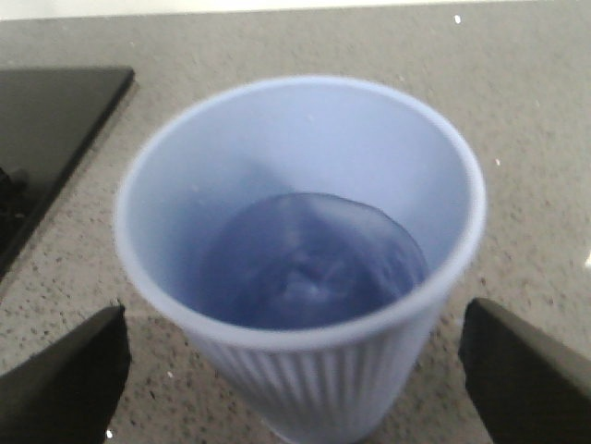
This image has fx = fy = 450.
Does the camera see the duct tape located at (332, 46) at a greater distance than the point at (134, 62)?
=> The camera can't see the duct tape from here.
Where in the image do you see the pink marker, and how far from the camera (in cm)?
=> I don't see any pink marker in this image.
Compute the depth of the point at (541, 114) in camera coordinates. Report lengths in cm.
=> It's about 29.3 centimeters away.
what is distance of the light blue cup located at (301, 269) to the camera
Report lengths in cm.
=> Depth: 16.0 centimeters.
